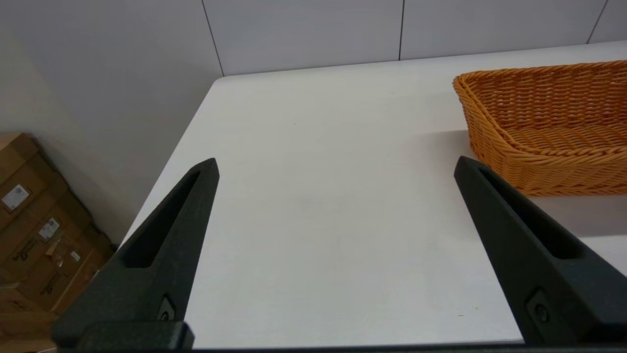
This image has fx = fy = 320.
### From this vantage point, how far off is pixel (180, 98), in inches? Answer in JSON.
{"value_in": 29}

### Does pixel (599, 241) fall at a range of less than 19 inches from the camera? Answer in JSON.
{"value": true}

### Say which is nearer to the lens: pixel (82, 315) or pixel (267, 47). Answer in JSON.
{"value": "pixel (82, 315)"}

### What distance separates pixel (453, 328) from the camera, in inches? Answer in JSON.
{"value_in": 10}

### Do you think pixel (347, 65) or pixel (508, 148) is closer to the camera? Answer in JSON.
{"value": "pixel (508, 148)"}

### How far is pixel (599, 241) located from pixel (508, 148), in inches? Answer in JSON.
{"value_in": 5}

